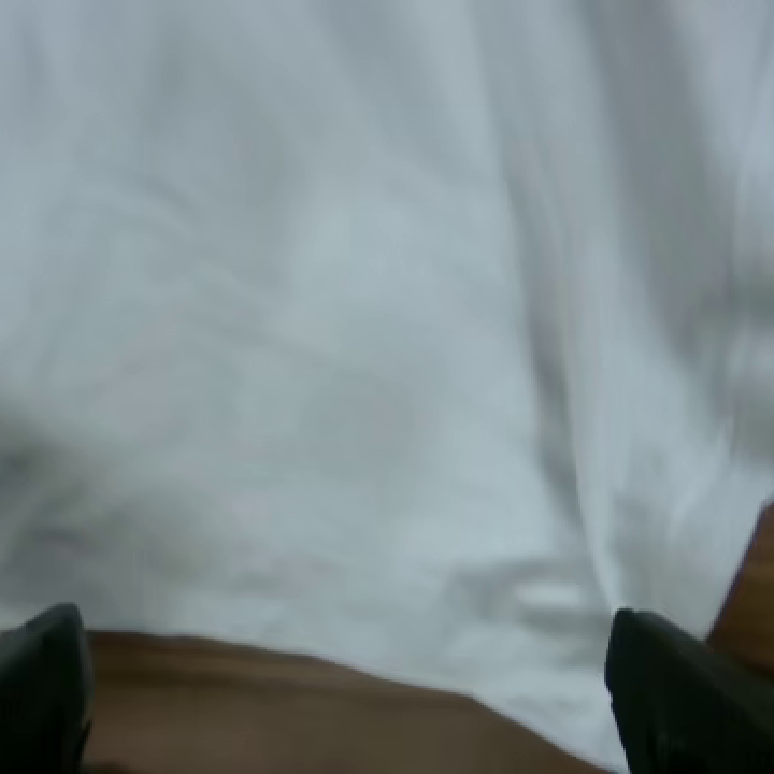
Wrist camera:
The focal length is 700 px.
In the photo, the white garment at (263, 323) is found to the left of the gripper.
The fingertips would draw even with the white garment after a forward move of 139 millimeters.
